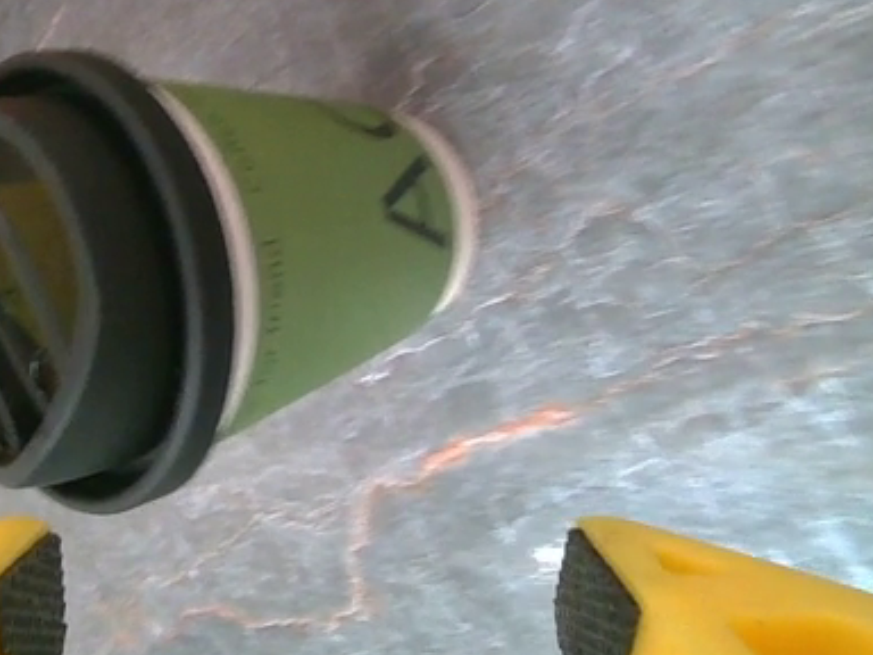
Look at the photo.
shift to point the jaws at the dark green takeout coffee cup at pixel [169, 258]: 2.3cm to the left / 0.4cm up
